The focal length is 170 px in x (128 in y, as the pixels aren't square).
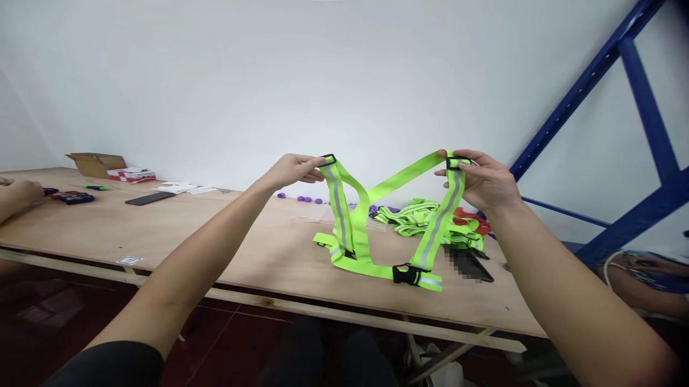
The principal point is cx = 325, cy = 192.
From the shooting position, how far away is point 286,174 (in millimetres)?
296

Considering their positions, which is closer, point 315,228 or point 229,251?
point 229,251

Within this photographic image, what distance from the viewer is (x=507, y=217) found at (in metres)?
0.244

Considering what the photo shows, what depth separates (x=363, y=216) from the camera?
0.381 metres

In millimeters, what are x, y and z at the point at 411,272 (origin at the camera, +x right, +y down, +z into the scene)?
(186, 231, 362)

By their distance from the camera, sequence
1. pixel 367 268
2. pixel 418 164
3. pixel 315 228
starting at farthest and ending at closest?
pixel 315 228
pixel 367 268
pixel 418 164

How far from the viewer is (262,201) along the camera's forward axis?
27.7 centimetres

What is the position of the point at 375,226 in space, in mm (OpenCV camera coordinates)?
(214, 195, 713)

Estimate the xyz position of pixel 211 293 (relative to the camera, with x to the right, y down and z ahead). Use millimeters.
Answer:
(-329, 387, 478)

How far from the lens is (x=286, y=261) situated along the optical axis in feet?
1.457

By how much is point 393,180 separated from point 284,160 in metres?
0.227

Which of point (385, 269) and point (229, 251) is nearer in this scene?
point (229, 251)

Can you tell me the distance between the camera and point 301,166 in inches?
12.21

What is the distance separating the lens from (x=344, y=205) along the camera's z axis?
37.9 centimetres

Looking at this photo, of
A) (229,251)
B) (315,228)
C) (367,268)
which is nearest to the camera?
(229,251)

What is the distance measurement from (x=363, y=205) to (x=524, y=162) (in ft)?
2.883

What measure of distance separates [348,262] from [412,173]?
0.327 meters

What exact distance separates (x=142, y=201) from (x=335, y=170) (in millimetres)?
915

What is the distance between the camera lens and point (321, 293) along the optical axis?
38.2 centimetres

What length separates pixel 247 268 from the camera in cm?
40.7

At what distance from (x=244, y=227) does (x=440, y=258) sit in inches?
27.99

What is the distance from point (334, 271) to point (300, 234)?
0.215 m
